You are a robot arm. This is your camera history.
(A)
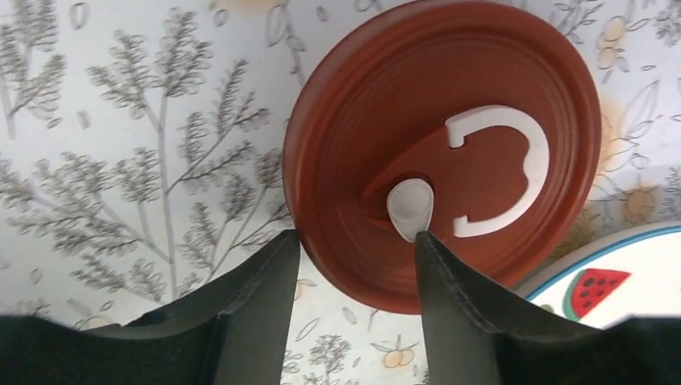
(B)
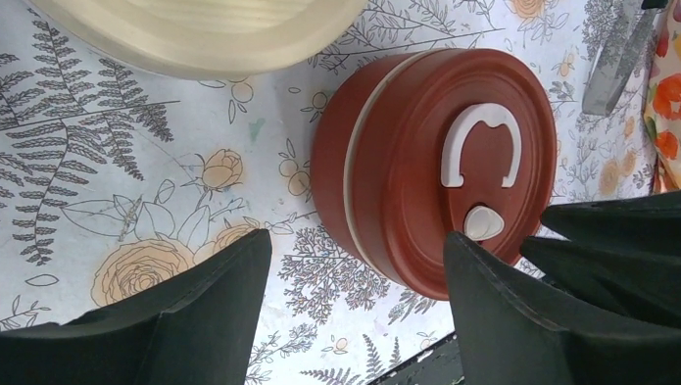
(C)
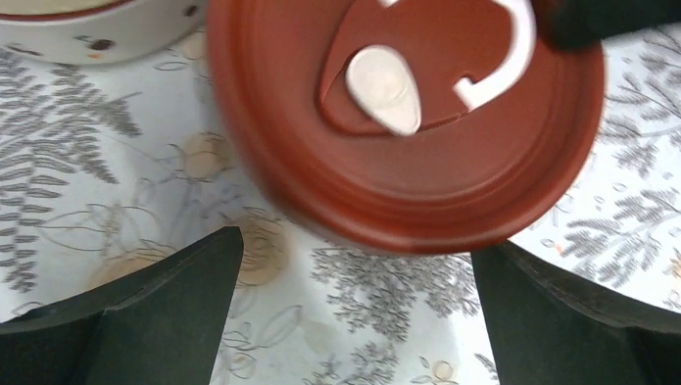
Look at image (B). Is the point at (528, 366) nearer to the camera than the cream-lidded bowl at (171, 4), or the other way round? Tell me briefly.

The point at (528, 366), by the look of it.

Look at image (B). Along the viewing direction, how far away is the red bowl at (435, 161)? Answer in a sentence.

I'd estimate 17.0 cm.

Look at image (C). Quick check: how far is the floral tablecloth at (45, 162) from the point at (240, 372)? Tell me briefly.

10.2 cm

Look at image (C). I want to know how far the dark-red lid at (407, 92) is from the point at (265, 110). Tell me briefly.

Roughly 3.6 cm.

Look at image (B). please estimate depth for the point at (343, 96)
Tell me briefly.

Maybe 19.4 cm.

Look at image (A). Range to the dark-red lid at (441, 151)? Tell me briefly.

Roughly 13.9 cm.

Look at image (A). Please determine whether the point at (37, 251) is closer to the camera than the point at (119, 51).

no

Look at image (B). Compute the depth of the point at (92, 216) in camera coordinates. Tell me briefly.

16.5 cm or so.

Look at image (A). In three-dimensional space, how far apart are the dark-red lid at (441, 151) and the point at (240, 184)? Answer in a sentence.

My estimate is 6.9 cm.

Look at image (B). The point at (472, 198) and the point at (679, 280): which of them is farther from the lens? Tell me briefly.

Farther: the point at (472, 198)

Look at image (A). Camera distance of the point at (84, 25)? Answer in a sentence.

I'd estimate 11.8 cm.

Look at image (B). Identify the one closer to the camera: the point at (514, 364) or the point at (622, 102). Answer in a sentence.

The point at (514, 364) sits closer.

